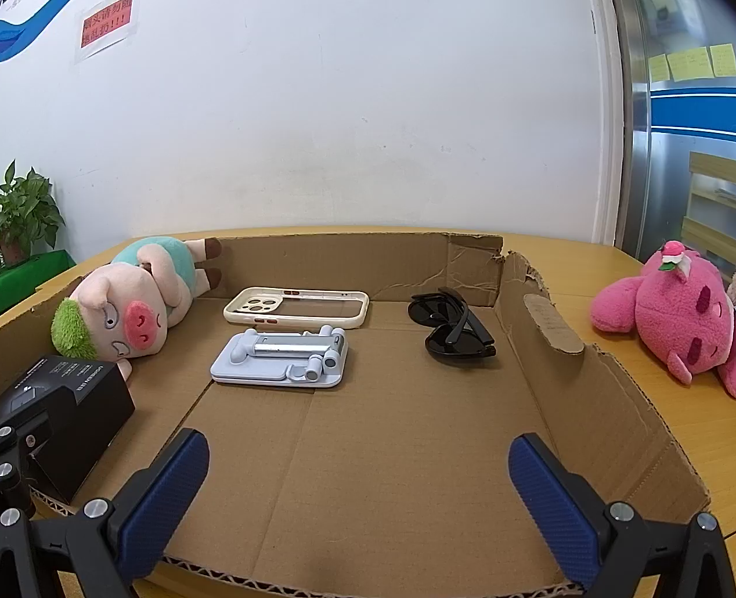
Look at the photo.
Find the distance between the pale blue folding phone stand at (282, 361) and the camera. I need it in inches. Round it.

Somewhere near 10 inches.

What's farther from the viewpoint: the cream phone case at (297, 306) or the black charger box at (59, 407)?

Probably the cream phone case.

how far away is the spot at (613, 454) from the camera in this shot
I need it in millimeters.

It's roughly 134 millimeters from the lens.

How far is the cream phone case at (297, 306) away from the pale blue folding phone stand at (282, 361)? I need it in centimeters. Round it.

approx 12 centimeters

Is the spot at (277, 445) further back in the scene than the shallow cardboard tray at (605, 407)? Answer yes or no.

Yes

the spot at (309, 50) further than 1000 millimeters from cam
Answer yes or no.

No

